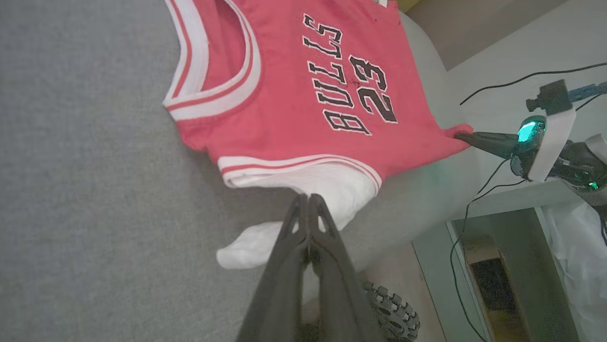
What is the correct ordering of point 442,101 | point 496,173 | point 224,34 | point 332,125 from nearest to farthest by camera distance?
point 224,34 < point 332,125 < point 442,101 < point 496,173

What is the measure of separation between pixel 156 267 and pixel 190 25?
0.608 feet

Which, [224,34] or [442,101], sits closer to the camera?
[224,34]

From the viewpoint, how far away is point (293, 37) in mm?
257

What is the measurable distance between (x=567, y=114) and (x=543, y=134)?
0.031 metres

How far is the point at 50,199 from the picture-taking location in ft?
0.412

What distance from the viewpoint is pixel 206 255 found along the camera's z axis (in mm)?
170

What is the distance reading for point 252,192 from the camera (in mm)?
198

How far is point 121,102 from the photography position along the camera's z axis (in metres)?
0.157

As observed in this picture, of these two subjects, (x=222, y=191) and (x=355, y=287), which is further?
(x=222, y=191)

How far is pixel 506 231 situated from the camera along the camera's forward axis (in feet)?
2.485

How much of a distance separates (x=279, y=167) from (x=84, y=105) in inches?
4.93

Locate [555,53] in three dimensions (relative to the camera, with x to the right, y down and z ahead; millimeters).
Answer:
(803, -379, 723)

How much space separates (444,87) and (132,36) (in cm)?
62.3

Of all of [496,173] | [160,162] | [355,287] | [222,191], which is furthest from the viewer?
[496,173]

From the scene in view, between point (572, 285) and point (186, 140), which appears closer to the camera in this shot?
point (186, 140)

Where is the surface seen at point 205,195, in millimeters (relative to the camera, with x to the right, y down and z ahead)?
(-72, 18, 177)

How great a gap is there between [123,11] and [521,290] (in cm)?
112.3

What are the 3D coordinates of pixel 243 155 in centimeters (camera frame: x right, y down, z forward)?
(-4.2, -1.1, 17.2)

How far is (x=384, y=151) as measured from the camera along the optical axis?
25.2cm

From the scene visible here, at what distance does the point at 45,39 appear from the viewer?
5.51 inches

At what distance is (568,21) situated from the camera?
687mm

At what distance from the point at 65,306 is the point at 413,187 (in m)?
0.387
